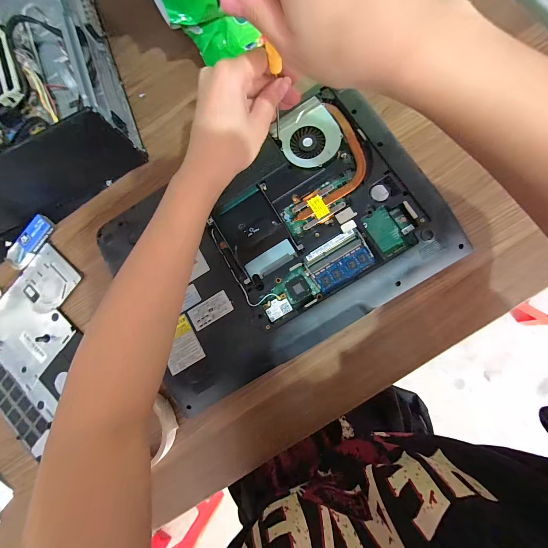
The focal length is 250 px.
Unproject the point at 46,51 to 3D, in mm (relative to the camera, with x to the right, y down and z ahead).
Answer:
(-384, -376, 421)

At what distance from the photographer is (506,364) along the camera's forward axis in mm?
935

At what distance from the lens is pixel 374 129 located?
0.942 ft

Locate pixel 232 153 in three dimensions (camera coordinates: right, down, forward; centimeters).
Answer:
(-3.4, -9.9, 20.5)

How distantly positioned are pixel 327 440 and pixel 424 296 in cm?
23.6

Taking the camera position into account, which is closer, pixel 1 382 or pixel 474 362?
pixel 1 382

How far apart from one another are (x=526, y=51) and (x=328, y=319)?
9.18 inches

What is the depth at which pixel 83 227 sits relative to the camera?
1.207 ft

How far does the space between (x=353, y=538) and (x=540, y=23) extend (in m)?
0.598

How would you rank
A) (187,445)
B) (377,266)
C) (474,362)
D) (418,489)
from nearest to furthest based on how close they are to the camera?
(418,489), (377,266), (187,445), (474,362)

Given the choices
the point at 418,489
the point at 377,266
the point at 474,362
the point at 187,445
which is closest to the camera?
the point at 418,489

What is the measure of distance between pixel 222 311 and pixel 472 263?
0.963ft

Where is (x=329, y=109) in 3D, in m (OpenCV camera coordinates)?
(0.068, -0.199, 0.303)

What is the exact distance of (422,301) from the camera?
11.39 inches

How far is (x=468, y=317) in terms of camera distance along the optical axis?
0.282 meters

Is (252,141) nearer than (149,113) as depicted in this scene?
Yes

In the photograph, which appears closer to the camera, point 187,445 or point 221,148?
point 221,148

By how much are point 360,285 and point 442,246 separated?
3.71 inches

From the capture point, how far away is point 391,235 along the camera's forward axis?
0.285m

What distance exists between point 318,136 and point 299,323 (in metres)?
0.225

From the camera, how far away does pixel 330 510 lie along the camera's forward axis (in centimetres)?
21.3

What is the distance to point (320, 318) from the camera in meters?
0.278

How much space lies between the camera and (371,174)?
288 mm
